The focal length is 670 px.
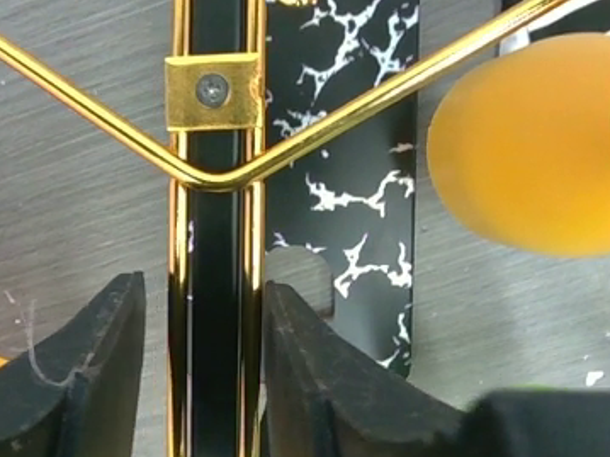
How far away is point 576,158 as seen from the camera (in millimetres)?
204

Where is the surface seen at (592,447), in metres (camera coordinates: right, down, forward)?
(0.014, 0.011, 0.036)

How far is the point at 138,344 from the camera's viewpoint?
0.322 ft

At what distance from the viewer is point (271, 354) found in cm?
9.8

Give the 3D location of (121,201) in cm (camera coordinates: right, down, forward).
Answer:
(-12.0, -1.8, 42.3)

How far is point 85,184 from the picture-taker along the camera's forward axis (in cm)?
42.3

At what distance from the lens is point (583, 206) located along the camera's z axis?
21.2 centimetres

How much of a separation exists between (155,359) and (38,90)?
1.243 feet

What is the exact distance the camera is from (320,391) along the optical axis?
84 millimetres

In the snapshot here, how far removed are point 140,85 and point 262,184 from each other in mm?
307

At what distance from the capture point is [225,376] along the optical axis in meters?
0.14

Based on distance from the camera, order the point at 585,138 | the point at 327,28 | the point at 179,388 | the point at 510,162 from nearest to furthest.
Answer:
1. the point at 179,388
2. the point at 585,138
3. the point at 510,162
4. the point at 327,28

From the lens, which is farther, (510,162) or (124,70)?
(124,70)

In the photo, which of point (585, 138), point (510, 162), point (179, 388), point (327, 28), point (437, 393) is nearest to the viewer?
point (179, 388)

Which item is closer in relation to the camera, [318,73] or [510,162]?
[510,162]

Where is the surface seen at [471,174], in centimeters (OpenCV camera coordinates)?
(5.9, -2.0, 24.9)

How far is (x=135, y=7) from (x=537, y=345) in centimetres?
32.5

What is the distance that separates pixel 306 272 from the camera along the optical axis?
1.359ft

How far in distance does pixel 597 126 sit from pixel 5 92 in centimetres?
36.4

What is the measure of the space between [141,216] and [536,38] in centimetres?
25.8

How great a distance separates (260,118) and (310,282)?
0.28 meters

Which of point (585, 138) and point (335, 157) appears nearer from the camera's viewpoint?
point (585, 138)

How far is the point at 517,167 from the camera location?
22.4cm
